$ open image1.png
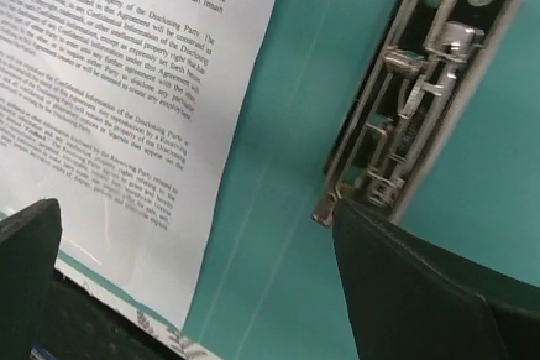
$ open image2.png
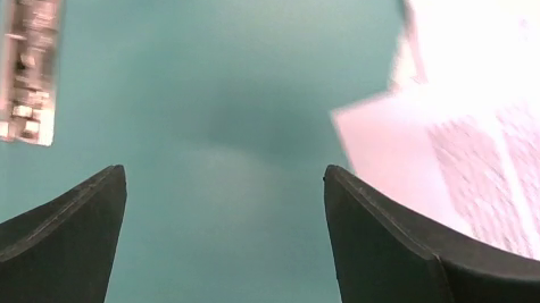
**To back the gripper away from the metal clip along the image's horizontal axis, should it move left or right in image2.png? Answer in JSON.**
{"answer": "right"}

